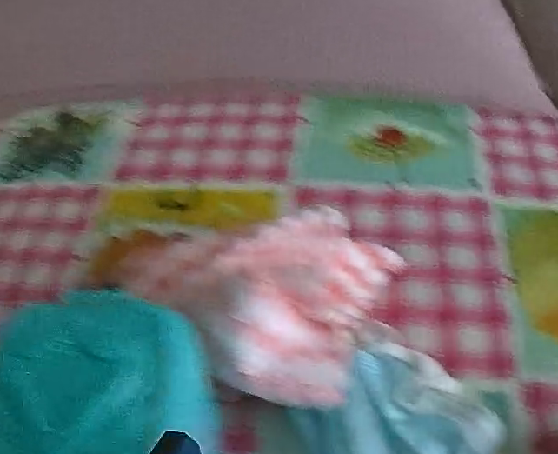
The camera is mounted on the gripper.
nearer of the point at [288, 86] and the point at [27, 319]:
the point at [27, 319]
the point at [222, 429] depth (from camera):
0.233 m
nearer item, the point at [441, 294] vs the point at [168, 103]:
the point at [441, 294]
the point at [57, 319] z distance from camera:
0.176 m
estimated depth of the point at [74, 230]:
0.322 m
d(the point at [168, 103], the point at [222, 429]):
0.255 m
